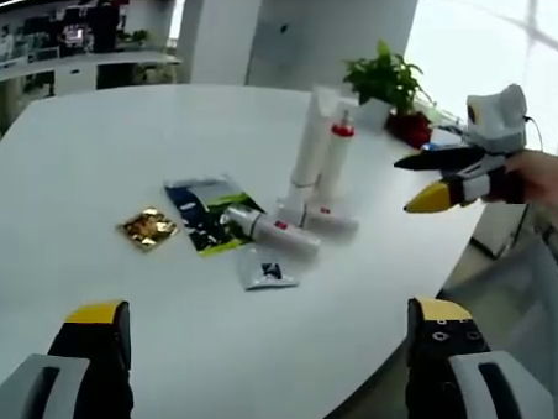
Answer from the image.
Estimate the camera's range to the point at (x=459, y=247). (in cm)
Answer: 41.7 cm
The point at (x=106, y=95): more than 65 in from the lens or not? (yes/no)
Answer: no
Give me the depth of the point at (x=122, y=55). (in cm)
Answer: 205.5 cm
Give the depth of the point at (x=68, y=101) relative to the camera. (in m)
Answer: 0.615 m
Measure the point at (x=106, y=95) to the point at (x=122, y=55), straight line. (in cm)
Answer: 210.5 cm
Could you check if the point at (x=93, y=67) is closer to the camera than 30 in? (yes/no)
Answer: no
